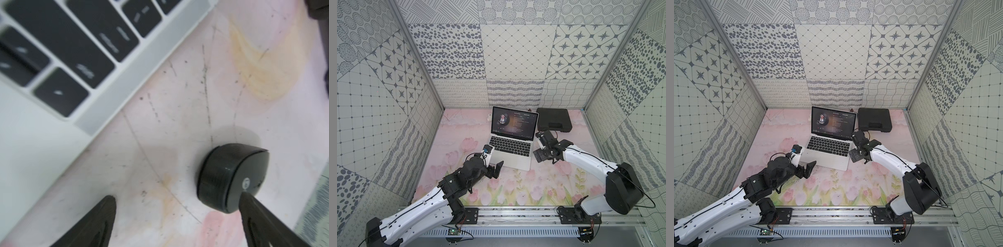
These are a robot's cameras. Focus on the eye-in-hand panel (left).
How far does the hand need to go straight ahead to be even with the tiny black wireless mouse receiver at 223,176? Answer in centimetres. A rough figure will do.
2 centimetres more.
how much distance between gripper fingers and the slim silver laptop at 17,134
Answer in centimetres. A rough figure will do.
About 9 centimetres from the slim silver laptop at 17,134.
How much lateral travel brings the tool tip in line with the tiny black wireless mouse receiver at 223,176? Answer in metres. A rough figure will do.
My estimate is 0.04 metres to the right.
